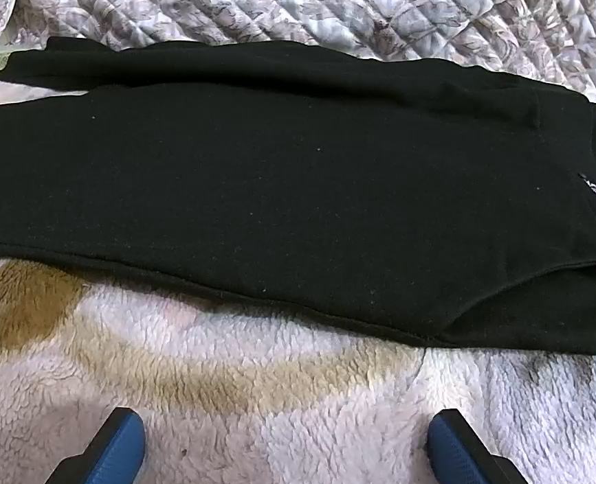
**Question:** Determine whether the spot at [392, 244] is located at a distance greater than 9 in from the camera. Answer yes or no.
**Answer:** no

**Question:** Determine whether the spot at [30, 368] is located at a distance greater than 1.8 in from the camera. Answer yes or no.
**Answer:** yes

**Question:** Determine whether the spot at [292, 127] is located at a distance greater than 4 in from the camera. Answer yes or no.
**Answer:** yes

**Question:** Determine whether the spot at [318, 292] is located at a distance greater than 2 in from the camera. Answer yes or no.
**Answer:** yes

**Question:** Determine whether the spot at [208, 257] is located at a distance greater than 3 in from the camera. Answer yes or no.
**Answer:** yes

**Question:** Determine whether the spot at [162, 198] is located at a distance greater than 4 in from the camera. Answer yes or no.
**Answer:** yes

